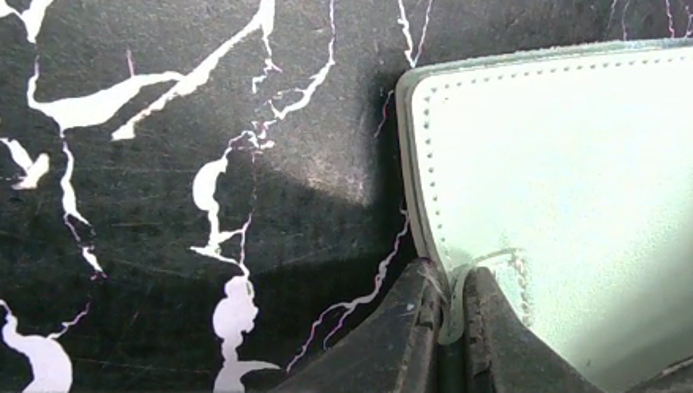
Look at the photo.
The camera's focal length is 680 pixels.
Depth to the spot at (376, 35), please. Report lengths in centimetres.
13.6

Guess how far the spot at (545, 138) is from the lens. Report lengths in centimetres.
13.8

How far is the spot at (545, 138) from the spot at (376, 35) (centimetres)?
4.0

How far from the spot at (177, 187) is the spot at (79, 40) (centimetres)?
2.9

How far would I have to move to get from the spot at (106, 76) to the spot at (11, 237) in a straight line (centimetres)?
2.9

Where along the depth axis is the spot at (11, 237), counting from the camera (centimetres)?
11.7

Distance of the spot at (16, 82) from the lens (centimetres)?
11.2

